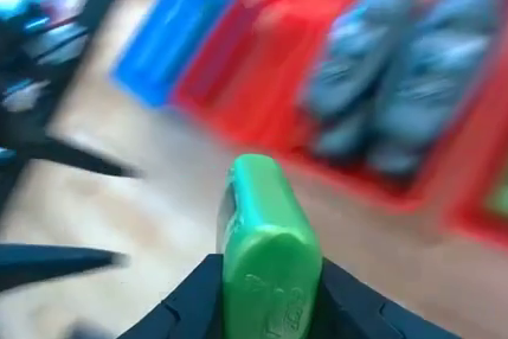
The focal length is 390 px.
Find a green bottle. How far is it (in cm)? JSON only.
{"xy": [270, 248], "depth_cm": 8.1}
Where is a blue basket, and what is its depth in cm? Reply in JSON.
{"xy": [159, 52], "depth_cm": 43.5}
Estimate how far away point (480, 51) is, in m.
0.202
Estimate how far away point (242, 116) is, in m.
0.376
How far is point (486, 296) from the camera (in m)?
0.229
